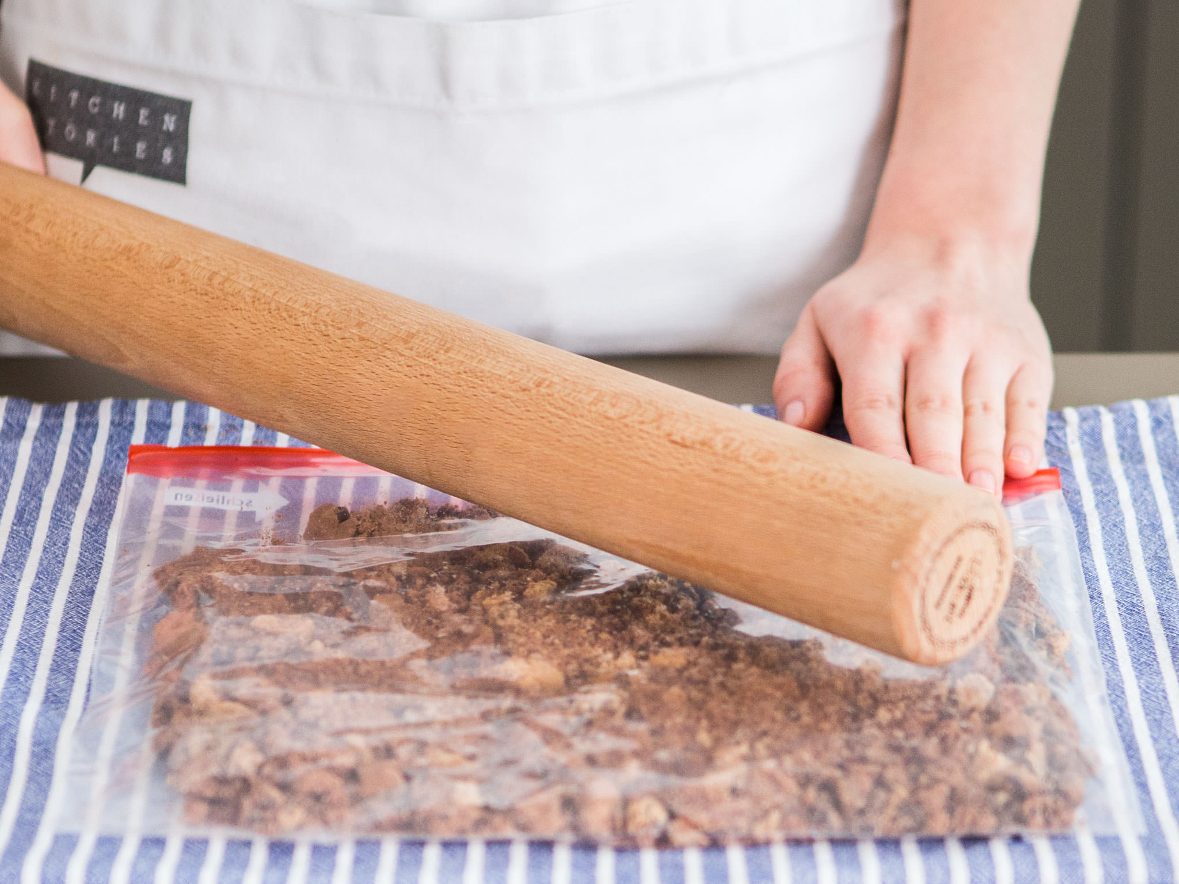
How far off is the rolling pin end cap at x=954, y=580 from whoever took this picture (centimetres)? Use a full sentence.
The rolling pin end cap at x=954, y=580 sits 41.6cm from the camera.
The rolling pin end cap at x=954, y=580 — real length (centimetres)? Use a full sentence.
The length of the rolling pin end cap at x=954, y=580 is about 4.5cm.
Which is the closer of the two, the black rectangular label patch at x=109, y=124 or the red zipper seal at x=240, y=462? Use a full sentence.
For the black rectangular label patch at x=109, y=124 versus the red zipper seal at x=240, y=462, closer to the camera is the red zipper seal.
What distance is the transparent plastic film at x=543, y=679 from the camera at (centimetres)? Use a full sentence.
In this image, the depth of the transparent plastic film at x=543, y=679 is roughly 43.6cm.
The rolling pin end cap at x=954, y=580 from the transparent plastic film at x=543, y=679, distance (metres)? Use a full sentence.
From the rolling pin end cap at x=954, y=580 to the transparent plastic film at x=543, y=679 it is 0.109m.
